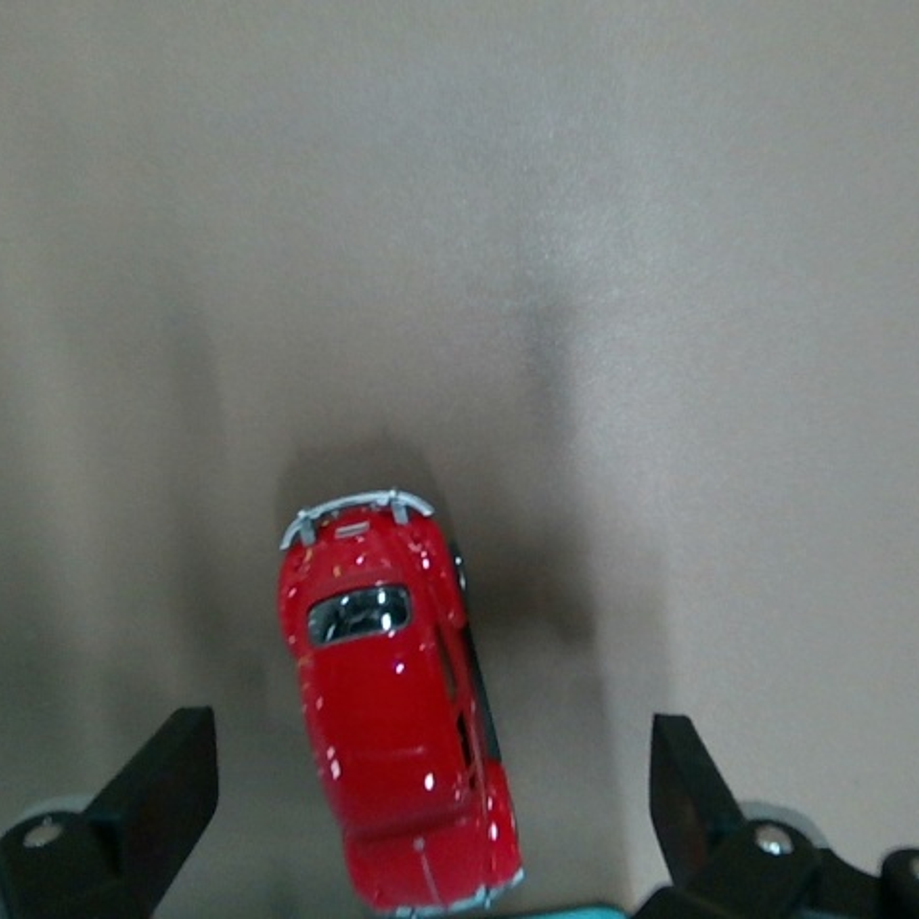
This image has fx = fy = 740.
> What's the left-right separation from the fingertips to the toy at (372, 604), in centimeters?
left 1.5
